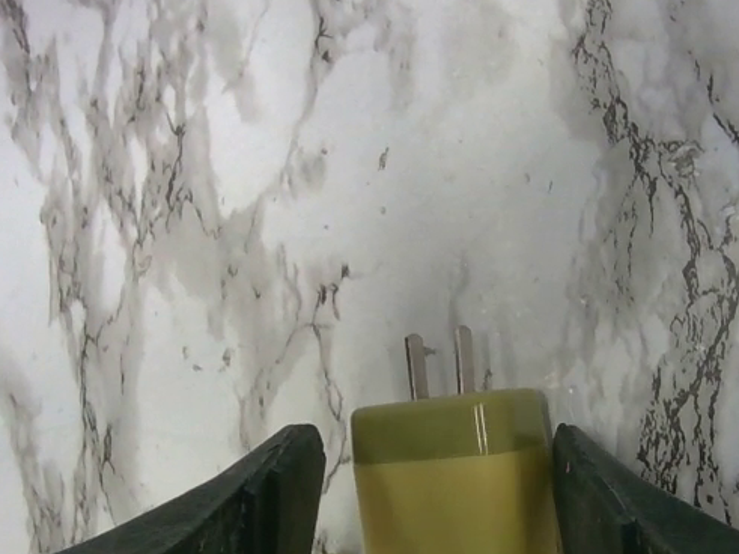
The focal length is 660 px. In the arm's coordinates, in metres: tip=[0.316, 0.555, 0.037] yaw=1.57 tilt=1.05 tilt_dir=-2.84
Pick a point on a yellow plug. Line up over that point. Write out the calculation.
Yellow plug: pixel (452, 458)
Going straight down, the gripper lands at: (434, 440)
Error right in the image ≈ 0.008 m
Error up in the image ≈ -0.004 m
Image right, in the arm's axes = (cos(yaw), sin(yaw)) = (cos(1.57), sin(1.57)) = (0.001, 1.000)
Image up, in the arm's axes = (-sin(yaw), cos(yaw)) = (-1.000, 0.001)
Move = error right · image right + error up · image up = 0.008 · (0.001, 1.000) + (-0.004) · (-1.000, 0.001) = (0.004, 0.008) m
Goal = tip + move = (0.316, 0.555) + (0.004, 0.008) = (0.320, 0.563) m
Distance to move = √(0.004² + 0.008²) = 0.009 m
Lined up before the move (within 0.02 m)? 0.009 < 0.02, so yes
